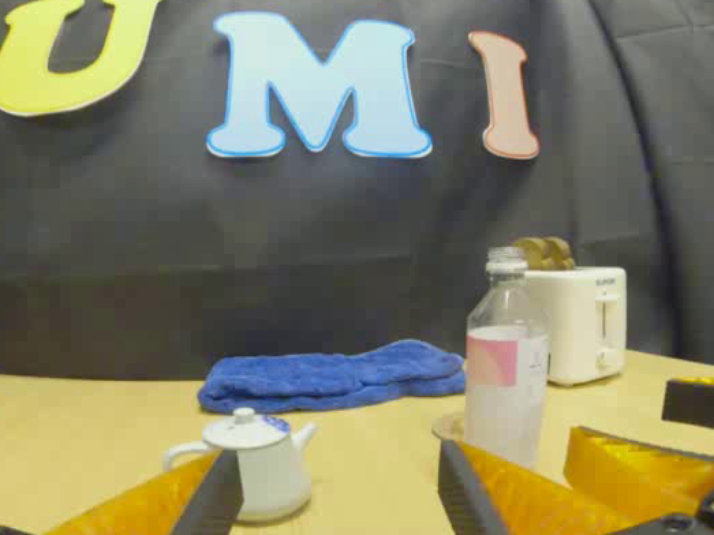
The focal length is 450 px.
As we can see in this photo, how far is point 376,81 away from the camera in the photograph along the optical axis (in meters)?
0.687

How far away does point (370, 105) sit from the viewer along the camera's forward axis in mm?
681

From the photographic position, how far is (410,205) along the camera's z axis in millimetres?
697

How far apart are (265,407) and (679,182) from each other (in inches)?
33.40

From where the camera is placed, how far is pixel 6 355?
52.1 cm

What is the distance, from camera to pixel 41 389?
1.594 ft

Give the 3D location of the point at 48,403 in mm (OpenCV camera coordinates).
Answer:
(-393, 199, 432)

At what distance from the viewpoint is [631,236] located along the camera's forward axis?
742 mm

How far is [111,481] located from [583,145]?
96.9 centimetres

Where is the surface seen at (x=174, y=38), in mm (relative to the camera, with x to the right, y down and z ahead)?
(-312, -453, 612)

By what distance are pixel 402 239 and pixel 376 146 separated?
0.576 ft

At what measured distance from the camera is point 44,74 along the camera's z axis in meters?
0.525

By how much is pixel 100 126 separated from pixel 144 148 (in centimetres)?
9.1

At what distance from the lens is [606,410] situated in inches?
15.65

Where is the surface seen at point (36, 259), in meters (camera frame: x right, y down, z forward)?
(-0.483, -0.013, 0.531)

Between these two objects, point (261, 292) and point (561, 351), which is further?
point (261, 292)

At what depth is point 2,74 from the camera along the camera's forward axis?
497 millimetres

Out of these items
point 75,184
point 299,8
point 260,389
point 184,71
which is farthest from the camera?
point 299,8

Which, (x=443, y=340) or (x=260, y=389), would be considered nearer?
(x=260, y=389)

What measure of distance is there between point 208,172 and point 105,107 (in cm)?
22.4

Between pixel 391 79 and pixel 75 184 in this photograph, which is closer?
pixel 75 184

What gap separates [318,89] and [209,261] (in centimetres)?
36.2

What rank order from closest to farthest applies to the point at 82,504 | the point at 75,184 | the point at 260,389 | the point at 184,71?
the point at 82,504 → the point at 260,389 → the point at 75,184 → the point at 184,71
